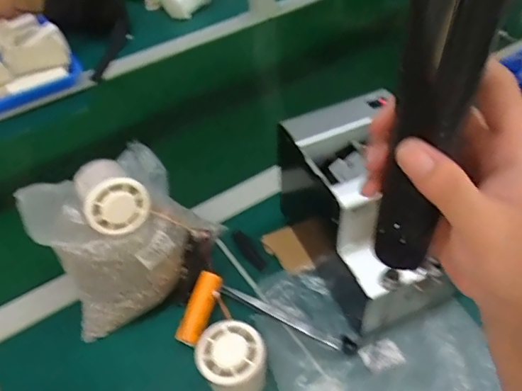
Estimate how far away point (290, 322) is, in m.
0.474
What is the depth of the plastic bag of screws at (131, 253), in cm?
48.6
